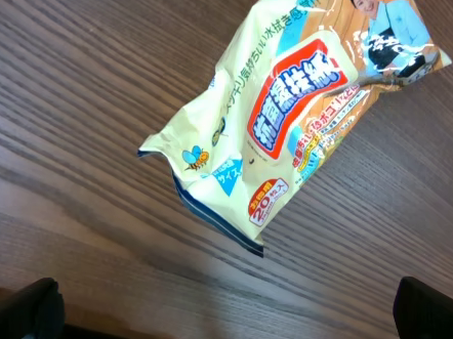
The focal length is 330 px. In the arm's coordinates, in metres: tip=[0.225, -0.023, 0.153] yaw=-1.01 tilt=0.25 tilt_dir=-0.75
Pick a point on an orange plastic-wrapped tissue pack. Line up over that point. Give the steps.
Orange plastic-wrapped tissue pack: at (327, 48)
Going straight down, the gripper lands at: (180, 157)
Offset right in the image ≈ 0.095 m
Offset up in the image ≈ 0.064 m
Image right, in the arm's axes = (cos(yaw), sin(yaw)) = (cos(-1.01), sin(-1.01)) = (0.532, -0.847)
Image up, in the arm's axes = (-sin(yaw), cos(yaw)) = (0.847, 0.532)
Move = offset right · image right + offset up · image up = 0.095 · (0.532, -0.847) + 0.064 · (0.847, 0.532) = (0.105, -0.046) m
New position = tip + move = (0.225, -0.023) + (0.105, -0.046) = (0.330, -0.069) m
Length of the move = √(0.105² + (-0.046)²) = 0.115 m
Lined up already (within 0.02 m)? 0.115 ≥ 0.02, so no
